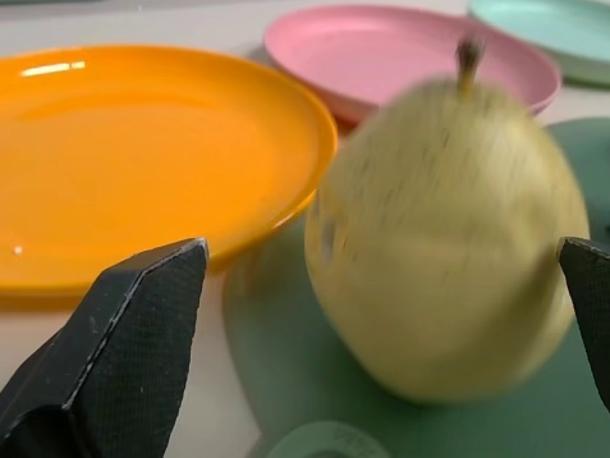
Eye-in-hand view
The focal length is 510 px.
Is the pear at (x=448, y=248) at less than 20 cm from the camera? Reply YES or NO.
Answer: YES
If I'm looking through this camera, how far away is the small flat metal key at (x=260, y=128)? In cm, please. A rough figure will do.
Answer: not visible
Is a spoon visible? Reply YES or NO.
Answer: NO
